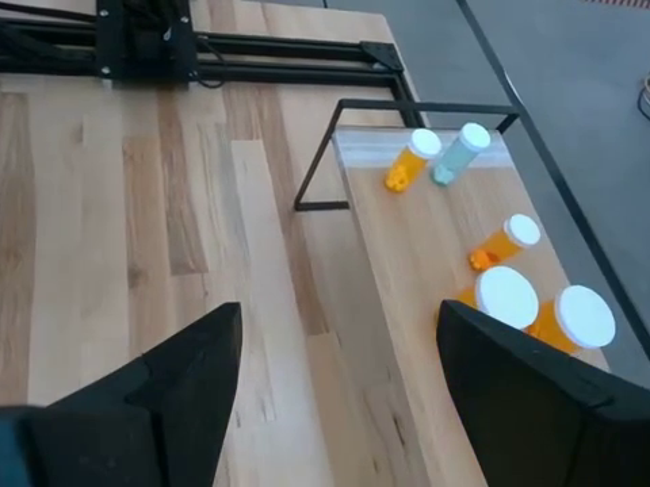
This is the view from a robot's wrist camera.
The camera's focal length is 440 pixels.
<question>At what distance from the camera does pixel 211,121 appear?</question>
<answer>Approx. 0.571 m</answer>
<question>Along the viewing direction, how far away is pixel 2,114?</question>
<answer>Approx. 0.486 m</answer>
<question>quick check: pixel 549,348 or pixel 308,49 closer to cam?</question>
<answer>Pixel 549,348</answer>
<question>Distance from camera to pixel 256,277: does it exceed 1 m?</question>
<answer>Nope</answer>
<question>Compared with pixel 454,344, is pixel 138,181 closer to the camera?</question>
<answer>Nope</answer>
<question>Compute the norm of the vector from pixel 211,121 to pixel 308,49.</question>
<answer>Approx. 0.201 m</answer>
